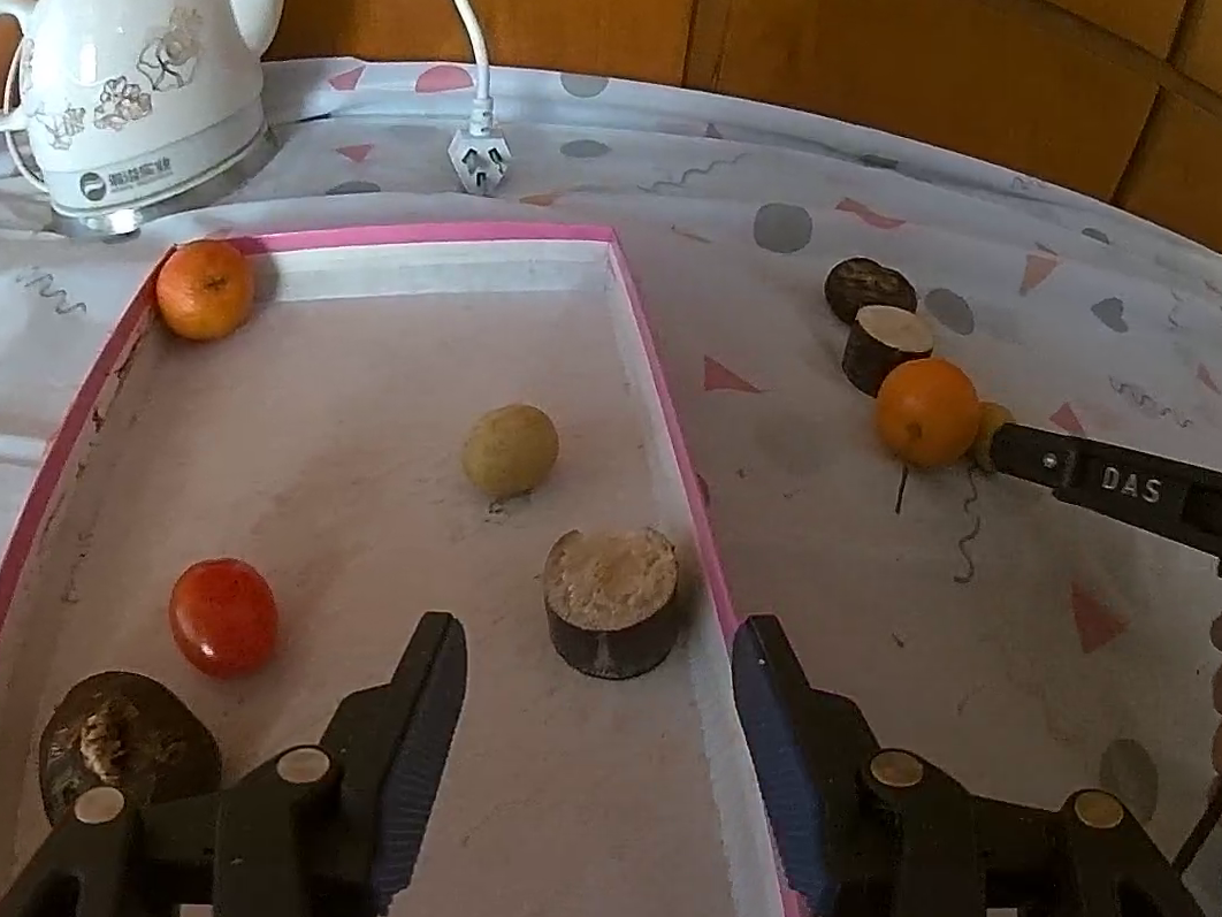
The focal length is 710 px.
Q: Imagine showing someone this image flipped left-to-right; which object would they see farther right, the pale round fruit at pixel x=509, y=453 or the white ceramic kettle?
A: The white ceramic kettle.
Q: Which direction should a lid resting on the white ceramic kettle be shifted in the image to cover the pale round fruit at pixel x=509, y=453 instead, right or left?
A: Right.
Q: Rotate this image 180 degrees: would the pale round fruit at pixel x=509, y=453 then appear lower than the white ceramic kettle?
A: No.
Q: Sweeping upward from the bottom border of the picture, would the white ceramic kettle be reached before the pale round fruit at pixel x=509, y=453?
A: No.
